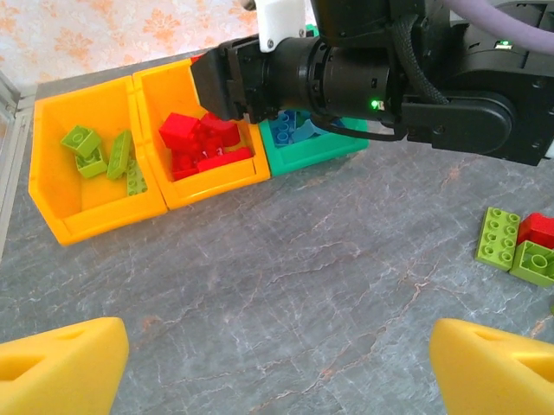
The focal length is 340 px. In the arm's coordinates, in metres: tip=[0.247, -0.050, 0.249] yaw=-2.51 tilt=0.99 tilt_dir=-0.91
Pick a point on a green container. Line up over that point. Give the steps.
Green container: at (320, 156)
Going straight down, the gripper lands at: (292, 387)
Gap right in the picture ≈ 0.040 m
Gap up in the picture ≈ 0.234 m
Picture right, in the arm's axes = (cos(yaw), sin(yaw)) = (cos(-2.51), sin(-2.51)) = (-0.807, -0.590)
Picture up, in the arm's axes = (-sin(yaw), cos(yaw)) = (0.590, -0.807)
Move = gap right × picture right + gap up × picture up = 0.040 × (-0.807, -0.590) + 0.234 × (0.590, -0.807) = (0.106, -0.212) m
Goal = tip + move = (0.247, -0.050) + (0.106, -0.212) = (0.353, -0.262) m
Distance to move = √(0.106² + (-0.212)²) = 0.237 m
Lined up already (within 0.02 m)? 0.237 ≥ 0.02, so no
